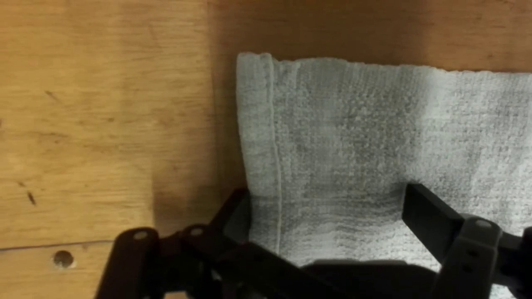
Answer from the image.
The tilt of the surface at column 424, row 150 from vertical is 88°.
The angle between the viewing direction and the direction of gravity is 12°.
